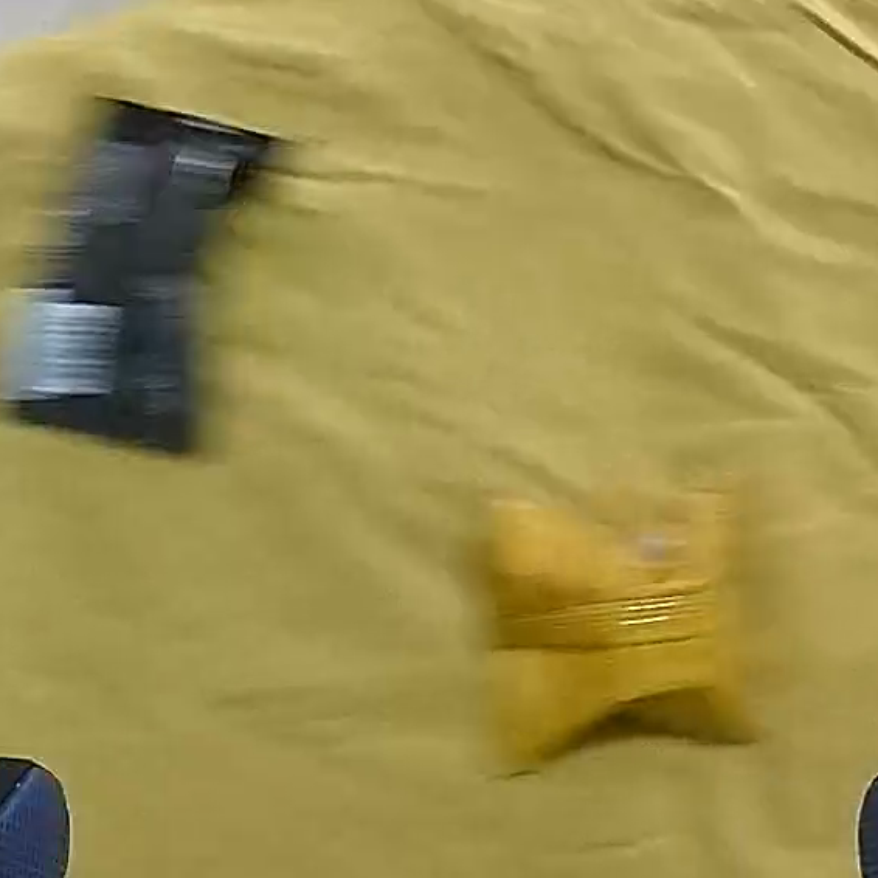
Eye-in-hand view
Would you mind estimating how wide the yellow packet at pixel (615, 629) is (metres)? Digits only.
0.083
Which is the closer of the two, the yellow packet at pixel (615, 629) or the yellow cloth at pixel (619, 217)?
yellow packet
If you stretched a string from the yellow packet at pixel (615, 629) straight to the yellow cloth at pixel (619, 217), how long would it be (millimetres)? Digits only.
145
